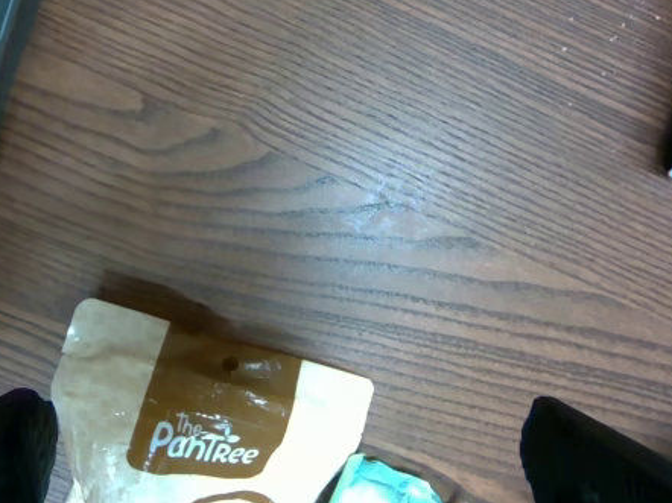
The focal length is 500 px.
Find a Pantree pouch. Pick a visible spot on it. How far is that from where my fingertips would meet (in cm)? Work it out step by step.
Where the fingertips would meet: pixel (278, 418), depth ~ 9.5 cm
Pantree pouch: pixel (212, 424), depth ~ 22.8 cm
Forward = object depth - fingertip depth = 22.8 - 9.5 = 13.3 cm
Right of the fingertips ~ -3.2 cm
Down from the fingertips ~ 5.0 cm
Straight-line distance = sqrt(forward**2 + right**2 + down**2) = sqrt(13.3**2 + (-3.2)**2 + 5.0**2) = 14.6 cm
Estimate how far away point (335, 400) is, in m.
0.252
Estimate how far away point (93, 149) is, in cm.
24.4
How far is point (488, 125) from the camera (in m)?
0.255
